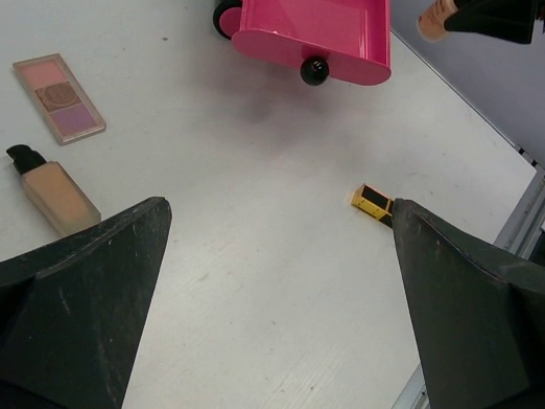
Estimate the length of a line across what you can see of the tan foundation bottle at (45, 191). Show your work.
True size ≈ 3.5 cm
Opposite edges: (33, 202), (67, 174)
Size in the image = √((67 − 33)² + (202 − 174)²) = 44 px
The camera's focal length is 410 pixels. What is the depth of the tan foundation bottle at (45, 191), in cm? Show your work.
Distance = focal length × true size ÷ size in the image = 410 × 3.5 ÷ 44 = 32.6 cm
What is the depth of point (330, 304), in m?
0.42
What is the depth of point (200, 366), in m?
0.34
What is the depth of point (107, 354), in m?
0.10
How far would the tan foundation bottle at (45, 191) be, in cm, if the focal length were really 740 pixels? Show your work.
Distance = focal length × true size ÷ size in the image = 740 × 3.5 ÷ 44 = 58.9 cm
